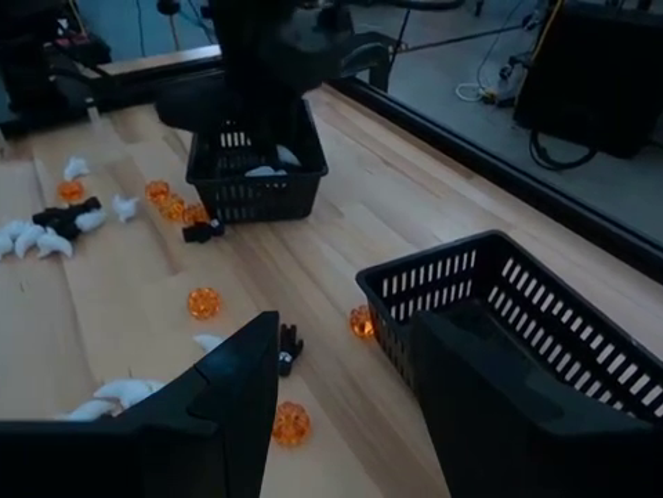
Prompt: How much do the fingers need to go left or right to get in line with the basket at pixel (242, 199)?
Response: For the basket at pixel (242, 199): 2.5 inches to the left.

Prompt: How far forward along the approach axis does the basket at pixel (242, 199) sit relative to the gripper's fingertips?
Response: Roughly 10.4 inches.

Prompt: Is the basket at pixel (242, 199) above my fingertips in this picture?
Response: Yes.

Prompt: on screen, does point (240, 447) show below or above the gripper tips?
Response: Point (240, 447) appears below the gripper tips in the image.

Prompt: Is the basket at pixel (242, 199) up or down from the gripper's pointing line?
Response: To aim directly at the basket at pixel (242, 199), the end effector must shift, in its own frame, down.

